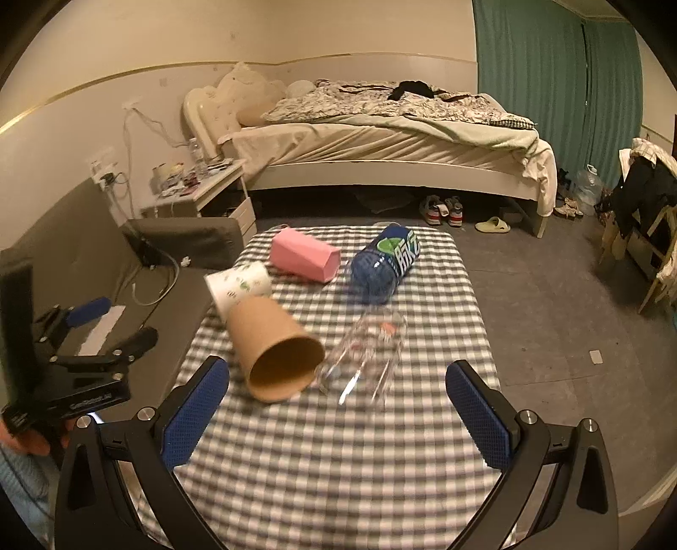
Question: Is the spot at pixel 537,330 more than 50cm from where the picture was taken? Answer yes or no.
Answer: Yes.

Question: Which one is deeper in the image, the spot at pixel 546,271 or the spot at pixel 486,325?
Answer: The spot at pixel 546,271.

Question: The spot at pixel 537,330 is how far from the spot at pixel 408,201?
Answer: 112cm.

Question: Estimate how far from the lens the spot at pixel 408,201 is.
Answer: 161cm.

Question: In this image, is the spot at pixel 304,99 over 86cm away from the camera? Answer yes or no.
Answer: Yes.

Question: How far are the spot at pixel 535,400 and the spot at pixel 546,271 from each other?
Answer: 78cm.

